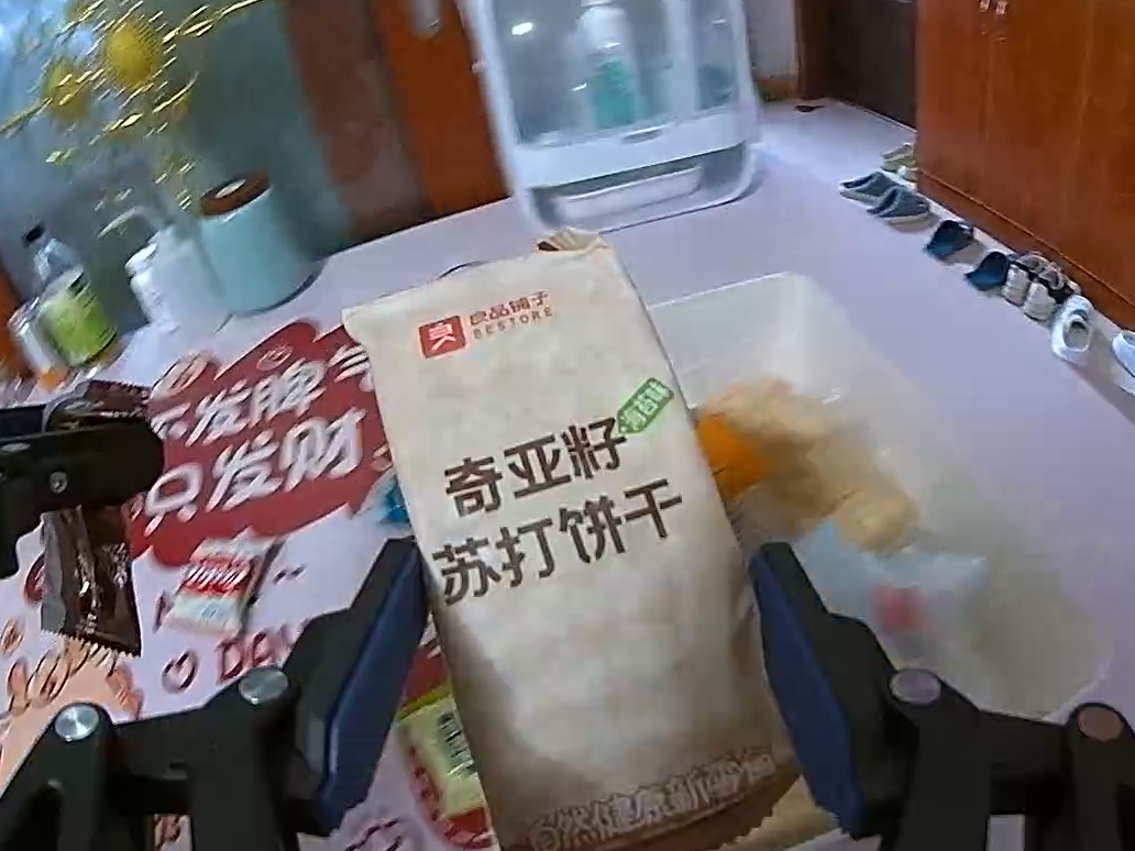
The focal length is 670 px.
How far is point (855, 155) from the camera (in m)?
2.489
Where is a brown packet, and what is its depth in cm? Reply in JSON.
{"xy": [90, 578], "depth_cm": 13.9}
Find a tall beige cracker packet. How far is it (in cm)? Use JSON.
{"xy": [574, 556], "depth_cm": 11.3}
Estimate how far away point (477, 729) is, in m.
0.103
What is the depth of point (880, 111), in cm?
283.8
